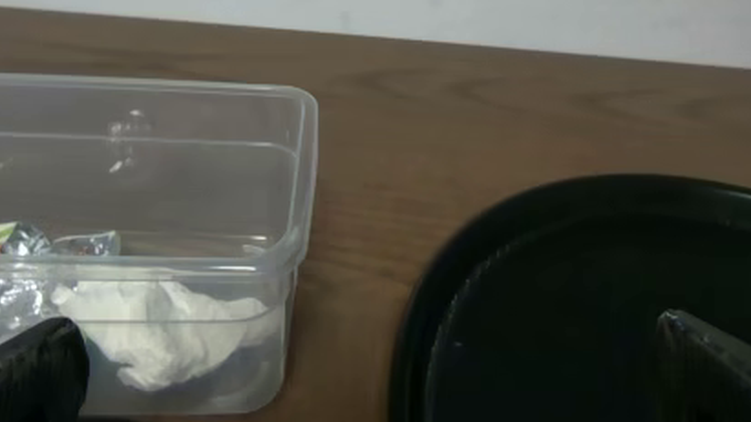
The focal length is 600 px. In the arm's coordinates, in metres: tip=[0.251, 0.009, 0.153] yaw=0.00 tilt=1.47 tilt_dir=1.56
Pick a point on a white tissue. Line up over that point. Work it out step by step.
White tissue: pixel (167, 329)
Spot straight below the gripper: below the image
Offset right in the image ~ -0.073 m
Offset up in the image ~ 0.102 m
Image right, in the arm's axes = (cos(yaw), sin(yaw)) = (cos(0.00), sin(0.00)) = (1.000, 0.000)
Image up, in the arm's axes = (-sin(yaw), cos(yaw)) = (0.000, 1.000)
Move = offset right * image right + offset up * image up = -0.073 * (1.000, 0.000) + 0.102 * (0.000, 1.000) = (-0.073, 0.102) m
New position = tip + move = (0.251, 0.009) + (-0.073, 0.102) = (0.178, 0.111) m
Length of the move = sqrt((-0.073)**2 + 0.102**2) = 0.125 m
Lined up before moving (within 0.02 m)? 0.125 >= 0.02, so no
